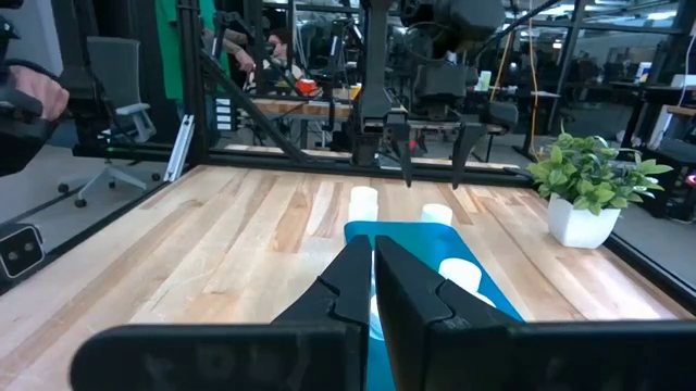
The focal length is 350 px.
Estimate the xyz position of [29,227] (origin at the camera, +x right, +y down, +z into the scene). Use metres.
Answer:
(-0.341, 0.035, 0.377)

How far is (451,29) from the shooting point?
38.7 cm

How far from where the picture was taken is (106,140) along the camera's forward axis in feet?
2.648

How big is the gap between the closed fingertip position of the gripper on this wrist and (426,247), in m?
0.302

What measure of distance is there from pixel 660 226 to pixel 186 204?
11.883ft

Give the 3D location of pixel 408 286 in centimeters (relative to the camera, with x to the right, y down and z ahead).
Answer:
(1.2, 1.9, 7.3)

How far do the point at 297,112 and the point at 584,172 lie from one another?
1.319 m

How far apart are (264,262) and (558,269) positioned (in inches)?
14.83

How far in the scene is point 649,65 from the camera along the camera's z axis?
3670mm

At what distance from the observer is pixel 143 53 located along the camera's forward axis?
8.724 feet

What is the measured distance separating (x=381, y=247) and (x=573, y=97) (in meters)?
4.997

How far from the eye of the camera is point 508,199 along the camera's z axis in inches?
27.29

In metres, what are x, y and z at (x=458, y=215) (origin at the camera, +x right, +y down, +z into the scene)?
(0.189, 0.035, 0.604)

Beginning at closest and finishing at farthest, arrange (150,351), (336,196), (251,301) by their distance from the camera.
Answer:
(150,351)
(251,301)
(336,196)

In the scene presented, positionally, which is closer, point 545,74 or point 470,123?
point 470,123

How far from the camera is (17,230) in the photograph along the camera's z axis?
0.366 metres

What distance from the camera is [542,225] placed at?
1.924ft

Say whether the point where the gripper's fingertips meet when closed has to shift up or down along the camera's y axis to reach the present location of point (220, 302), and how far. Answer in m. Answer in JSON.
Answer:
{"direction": "down", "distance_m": 0.091}

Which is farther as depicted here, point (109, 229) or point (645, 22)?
point (645, 22)

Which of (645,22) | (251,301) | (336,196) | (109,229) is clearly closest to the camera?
(251,301)

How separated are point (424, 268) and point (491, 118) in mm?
381

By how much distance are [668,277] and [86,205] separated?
119.53 inches

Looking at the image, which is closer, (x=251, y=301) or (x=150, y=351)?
(x=150, y=351)

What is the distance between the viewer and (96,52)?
2.400 m

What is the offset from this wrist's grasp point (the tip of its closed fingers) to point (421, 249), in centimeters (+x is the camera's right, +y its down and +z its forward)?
(7.2, 4.2, 28.7)

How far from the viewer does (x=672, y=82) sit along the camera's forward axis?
3422 millimetres

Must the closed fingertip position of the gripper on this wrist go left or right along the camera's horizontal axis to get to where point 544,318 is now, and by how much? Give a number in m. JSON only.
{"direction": "right", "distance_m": 0.195}
